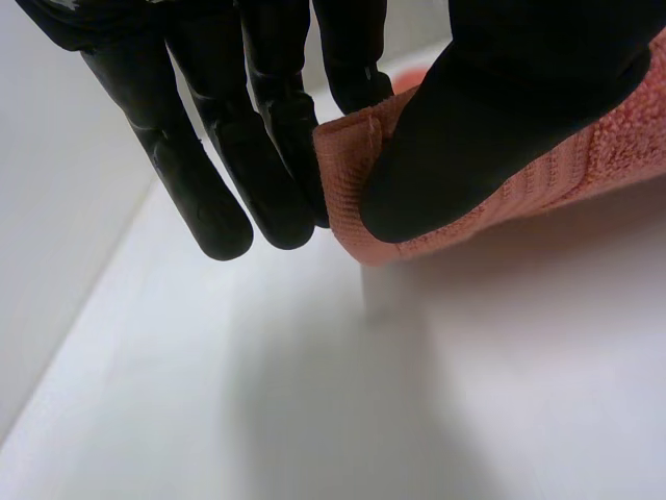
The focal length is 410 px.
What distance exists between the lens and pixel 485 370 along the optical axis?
0.225 metres

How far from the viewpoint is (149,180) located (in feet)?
2.185

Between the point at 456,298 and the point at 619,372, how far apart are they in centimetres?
9.6

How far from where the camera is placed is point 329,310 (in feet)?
1.015

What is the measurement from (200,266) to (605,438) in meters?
0.376

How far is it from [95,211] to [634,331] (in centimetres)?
61.3

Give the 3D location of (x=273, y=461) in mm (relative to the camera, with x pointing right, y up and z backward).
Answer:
(-37, -126, -245)

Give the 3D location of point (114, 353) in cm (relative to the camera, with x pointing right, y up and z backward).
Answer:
(-21.7, -9.9, -40.2)

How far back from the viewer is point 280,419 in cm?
26.4

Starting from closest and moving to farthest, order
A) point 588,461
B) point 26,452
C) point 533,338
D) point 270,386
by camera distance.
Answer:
point 588,461 → point 533,338 → point 270,386 → point 26,452

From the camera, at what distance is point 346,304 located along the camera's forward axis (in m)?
0.306

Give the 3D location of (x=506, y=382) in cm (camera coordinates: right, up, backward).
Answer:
(9.1, -6.8, -21.5)

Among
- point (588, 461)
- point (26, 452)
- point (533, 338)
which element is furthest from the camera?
point (26, 452)

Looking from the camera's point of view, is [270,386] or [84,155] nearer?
[270,386]

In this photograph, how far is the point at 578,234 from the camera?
257mm

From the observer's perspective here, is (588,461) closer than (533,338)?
Yes

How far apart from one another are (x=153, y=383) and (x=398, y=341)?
0.218 metres

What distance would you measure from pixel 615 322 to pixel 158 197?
0.594 meters

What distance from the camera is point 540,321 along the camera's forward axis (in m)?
0.230

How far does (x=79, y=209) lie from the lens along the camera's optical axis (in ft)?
1.800

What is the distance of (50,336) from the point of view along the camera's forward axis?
487 millimetres

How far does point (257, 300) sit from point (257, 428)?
0.383ft

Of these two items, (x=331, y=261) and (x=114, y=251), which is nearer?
(x=331, y=261)
